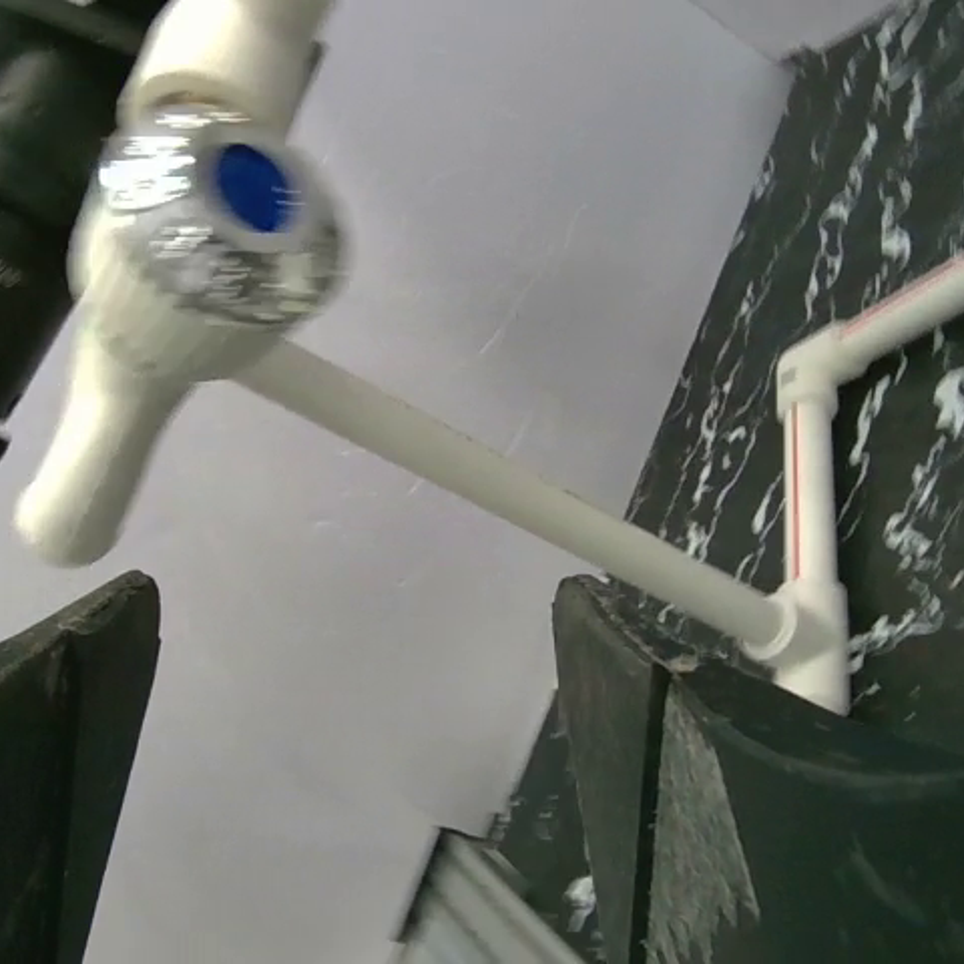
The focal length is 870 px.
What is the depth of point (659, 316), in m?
0.760
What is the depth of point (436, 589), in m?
0.697
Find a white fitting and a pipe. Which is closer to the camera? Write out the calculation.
White fitting: pixel (229, 51), depth ≈ 19.9 cm
Pipe: pixel (288, 376), depth ≈ 33.5 cm
Comparison: 19.9 < 33.5
Answer: white fitting
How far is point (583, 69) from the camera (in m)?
0.730
